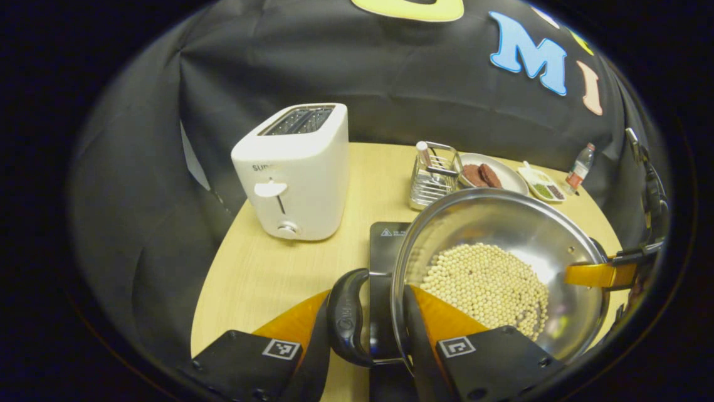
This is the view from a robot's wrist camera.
If I'm looking through this camera, how far away is the spot at pixel column 263, row 194 (mm)? Tell me briefly. Estimated at 204 mm.
Farther one, the spot at pixel column 329, row 73 or the spot at pixel column 337, row 175? Answer in a sentence. That's the spot at pixel column 329, row 73.
how far away is the spot at pixel column 417, row 95 from the camera in this shot
Answer in mm. Tell me briefly. Close to 450 mm.
I want to know how far the spot at pixel column 502, row 297 is from the camera. Answer in mm. Tell me briefly. Roughly 157 mm.
If you stretched a string from the spot at pixel column 409, row 340 straight to the spot at pixel column 263, row 194, how long would it be (mm)? Tell me briefly. Somewhere around 203 mm.
Depth ordering question: the spot at pixel column 409, row 340 in front of the spot at pixel column 497, row 213 relative to the camera? Reply YES or NO. YES
